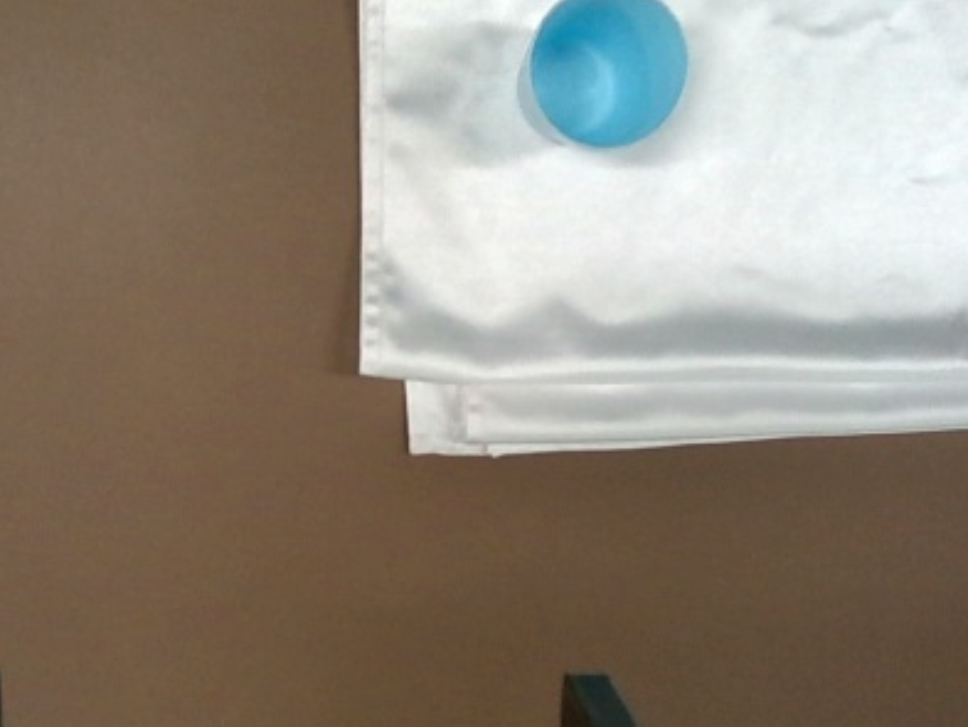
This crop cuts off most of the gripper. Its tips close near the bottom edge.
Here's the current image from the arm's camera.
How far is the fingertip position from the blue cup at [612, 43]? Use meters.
0.438
